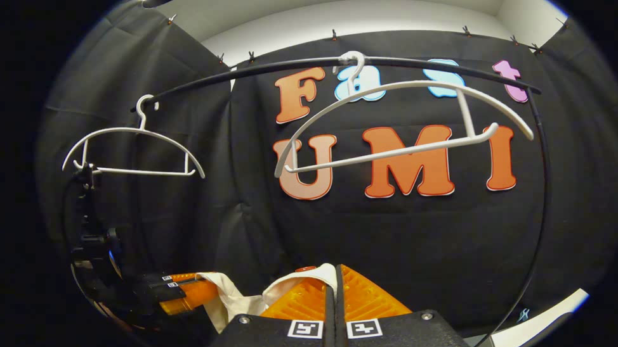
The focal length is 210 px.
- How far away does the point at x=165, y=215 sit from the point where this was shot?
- 801mm
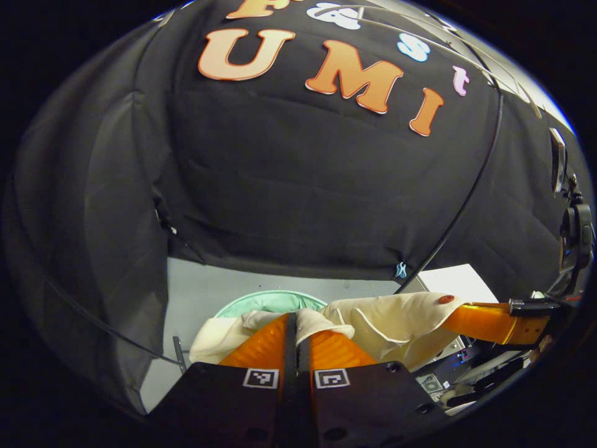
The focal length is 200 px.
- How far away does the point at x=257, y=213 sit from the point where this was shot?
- 845mm
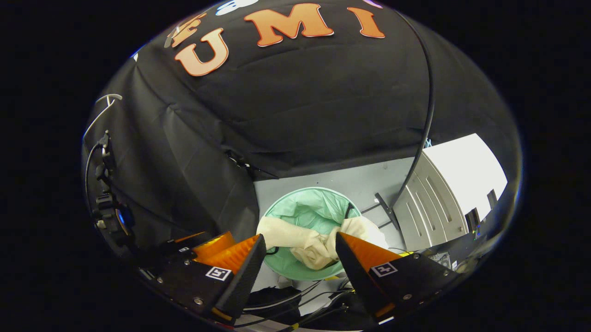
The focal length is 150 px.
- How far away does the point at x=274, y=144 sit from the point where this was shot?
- 885mm
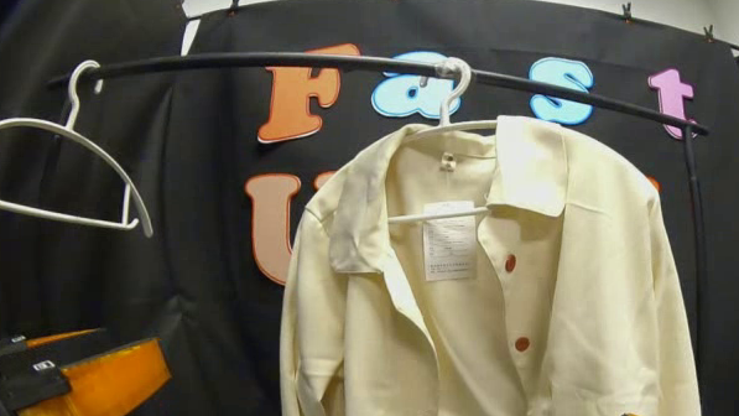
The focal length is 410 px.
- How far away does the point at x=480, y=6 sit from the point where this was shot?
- 1102mm
